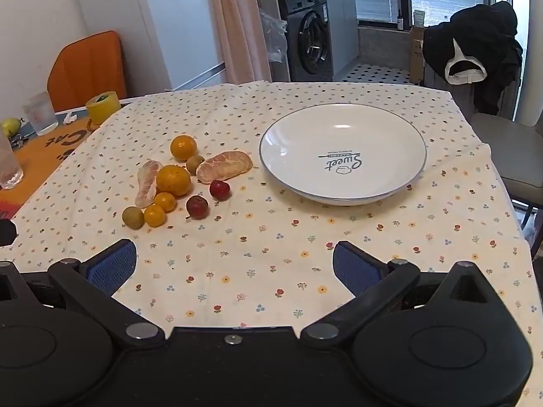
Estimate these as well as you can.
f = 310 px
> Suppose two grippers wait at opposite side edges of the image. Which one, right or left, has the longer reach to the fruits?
right
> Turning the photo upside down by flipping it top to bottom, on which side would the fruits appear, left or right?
left
